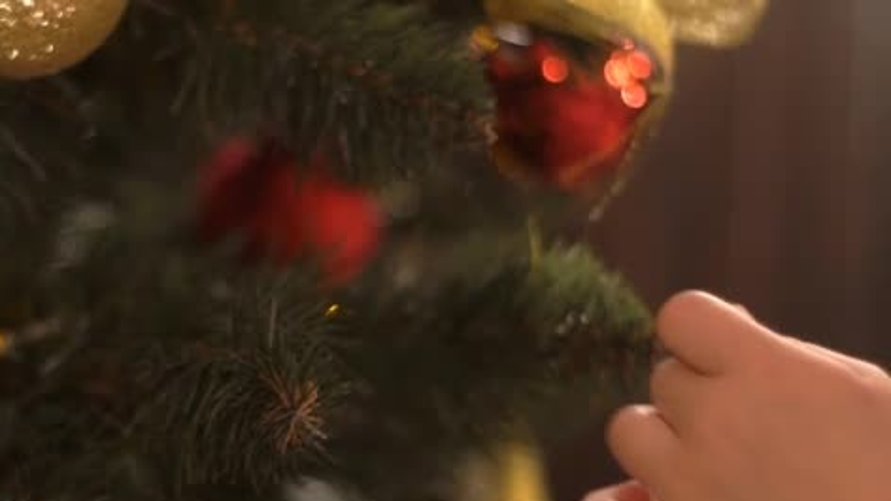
viewer distance to the red glitter ornament near (565, 104)	22.4 inches
viewer distance to the surface at (53, 403)	24.7 inches
viewer distance to the surface at (491, 413)	25.5 inches
viewer distance to the surface at (223, 31)	22.7 inches
viewer distance to the surface at (61, 292)	28.5 inches
direct distance the red glitter ornament near (565, 104)–the surface at (223, 31)	4.3 inches
direct distance the surface at (53, 403)–the surface at (491, 413)	6.0 inches
